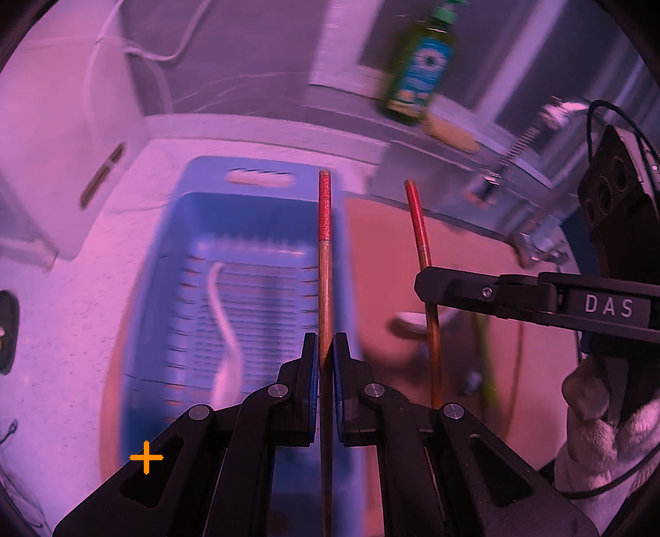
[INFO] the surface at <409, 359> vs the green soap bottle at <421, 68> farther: The green soap bottle at <421, 68>
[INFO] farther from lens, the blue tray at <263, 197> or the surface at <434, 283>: The blue tray at <263, 197>
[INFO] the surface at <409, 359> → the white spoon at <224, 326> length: 0.19m
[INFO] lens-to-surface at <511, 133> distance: 0.50m
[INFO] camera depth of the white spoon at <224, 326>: 0.24m
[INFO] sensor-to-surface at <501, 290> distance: 0.09m
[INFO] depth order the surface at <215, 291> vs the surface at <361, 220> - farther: The surface at <361, 220>
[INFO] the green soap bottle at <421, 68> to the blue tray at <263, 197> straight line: 0.34m
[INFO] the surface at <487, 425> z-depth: 0.22m
